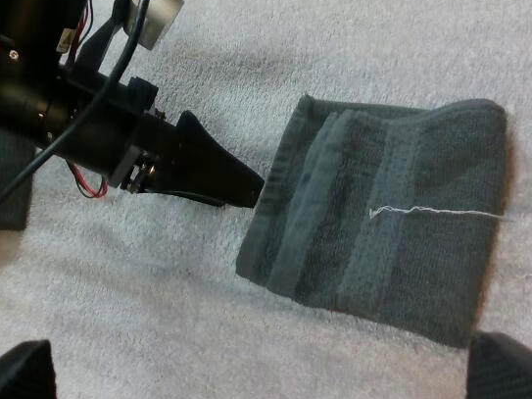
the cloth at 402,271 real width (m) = 0.15
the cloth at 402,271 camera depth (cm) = 35
